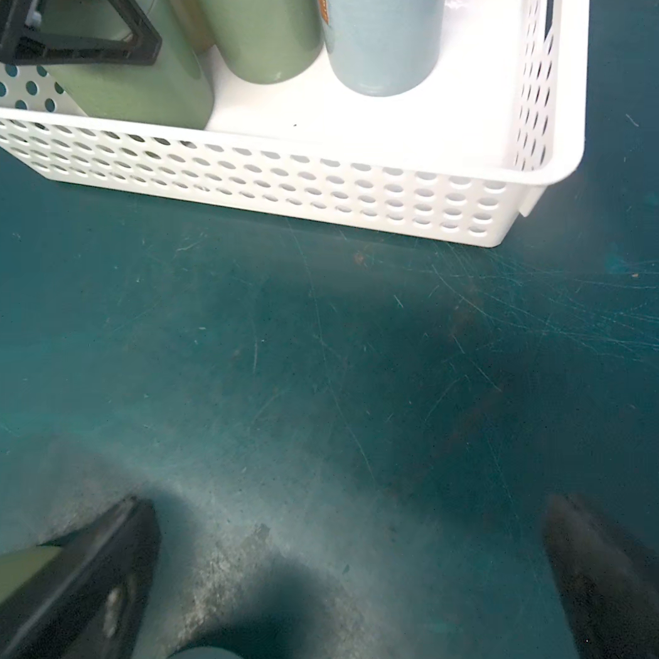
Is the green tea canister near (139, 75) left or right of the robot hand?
Left
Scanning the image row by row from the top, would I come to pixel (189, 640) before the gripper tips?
No
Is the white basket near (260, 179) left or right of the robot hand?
Left
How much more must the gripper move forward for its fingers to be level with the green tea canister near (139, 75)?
209 mm
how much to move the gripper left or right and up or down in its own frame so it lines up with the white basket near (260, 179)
Left: 47 mm / up: 36 mm
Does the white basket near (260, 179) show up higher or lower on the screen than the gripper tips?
Higher
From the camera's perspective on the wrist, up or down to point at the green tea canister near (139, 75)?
Up
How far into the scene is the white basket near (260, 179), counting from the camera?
233 mm
